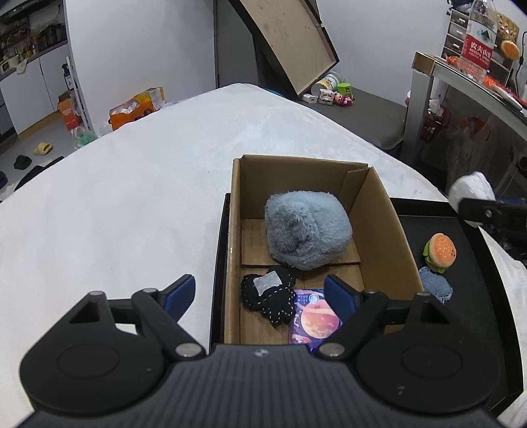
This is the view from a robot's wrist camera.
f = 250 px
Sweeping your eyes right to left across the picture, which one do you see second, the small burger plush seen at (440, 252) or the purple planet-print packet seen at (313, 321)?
The purple planet-print packet.
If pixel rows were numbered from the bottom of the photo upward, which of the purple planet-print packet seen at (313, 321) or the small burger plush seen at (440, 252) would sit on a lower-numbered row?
The purple planet-print packet.
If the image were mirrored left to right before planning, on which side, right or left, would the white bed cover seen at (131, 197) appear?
Right.
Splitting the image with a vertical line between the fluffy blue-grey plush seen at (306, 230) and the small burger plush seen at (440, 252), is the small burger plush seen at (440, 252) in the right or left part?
Right.
